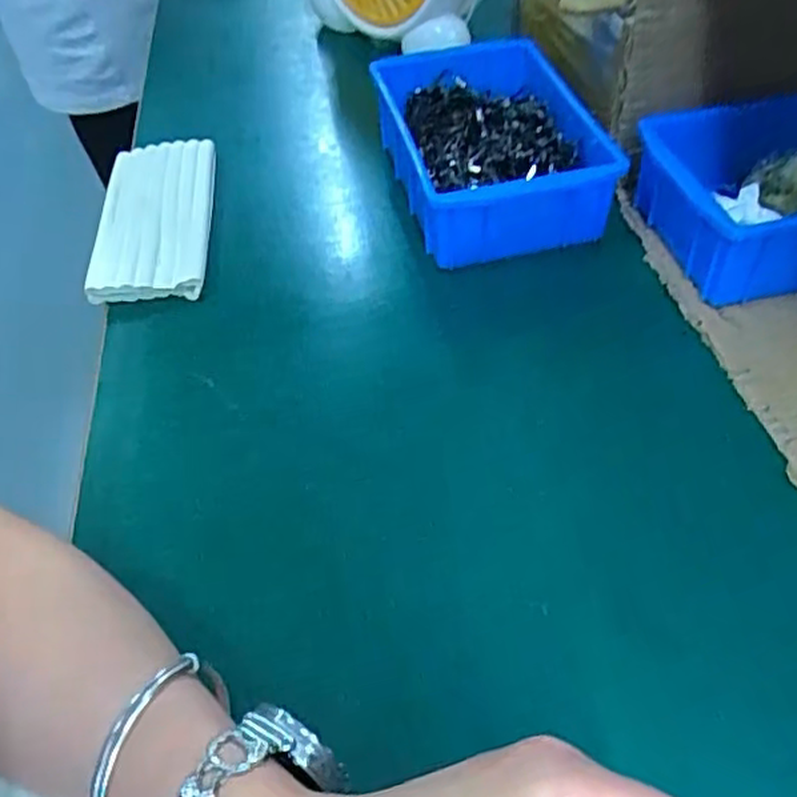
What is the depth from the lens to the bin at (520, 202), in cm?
55.6
